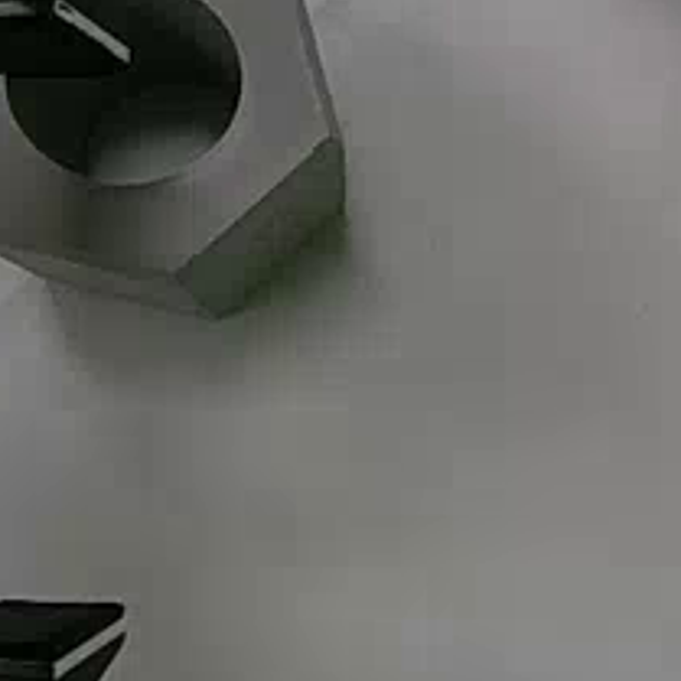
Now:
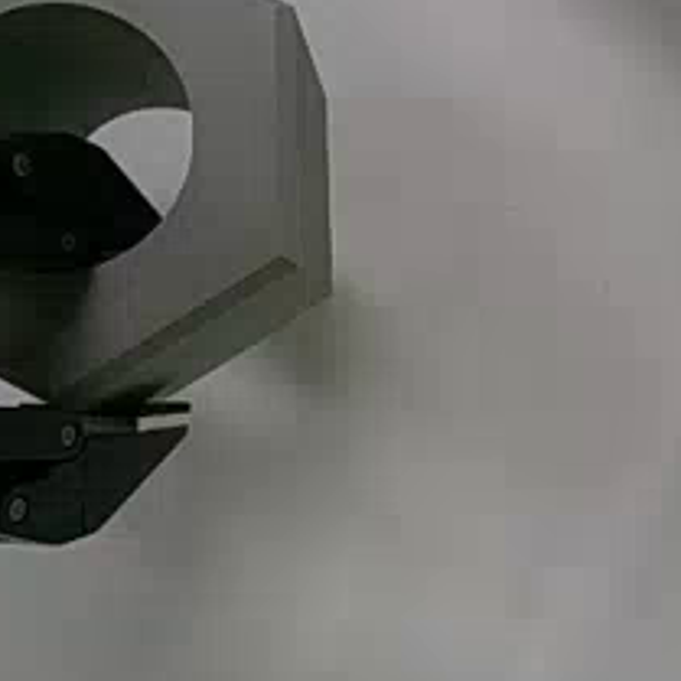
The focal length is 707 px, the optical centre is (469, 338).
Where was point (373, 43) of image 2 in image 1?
[504, 104]
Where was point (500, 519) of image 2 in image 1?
[590, 678]
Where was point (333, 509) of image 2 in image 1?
[402, 643]
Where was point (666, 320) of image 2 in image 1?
out of view
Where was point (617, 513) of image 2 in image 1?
out of view
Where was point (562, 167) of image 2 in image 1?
out of view
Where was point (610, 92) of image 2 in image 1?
out of view
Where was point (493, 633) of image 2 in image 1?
out of view
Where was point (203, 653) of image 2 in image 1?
out of view
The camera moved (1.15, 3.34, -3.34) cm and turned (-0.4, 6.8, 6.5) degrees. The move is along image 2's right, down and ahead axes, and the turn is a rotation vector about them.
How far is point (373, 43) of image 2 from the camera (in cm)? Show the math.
Match in image 1: (504, 104)
Lens distortion: small
With the camera's turn undone = (504, 104) rotated by (0.4, -6.8, -6.5) degrees = (393, 100)
Shift in y = 100 - 43 = 57 px
Pixels from centre = 100 - 338 = -238 px
Depth = (focal length * move down - pixels from centre * move ahead) / shift = (707 * 3.34 - (-238) * (-3.34)) / 57 = (2361.38 - 794.92) / 57 = 1566.46 / 57 = 27.5 cm
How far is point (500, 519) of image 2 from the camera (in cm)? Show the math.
Match in image 1: (590, 678)
Lens distortion: small
With the camera's turn undone = (590, 678) rotated by (0.4, -6.8, -6.5) degrees = (541, 656)
Shift in y = 656 - 519 = 137 px
Pixels from centre = 656 - 338 = 318 px
Depth = (focal length * move down - pixels from centre * move ahead) / shift = (707 * 3.34 - 318 * (-3.34)) / 137 = (2361.38 - (-1062.12)) / 137 = 3423.5 / 137 = 25.0 cm
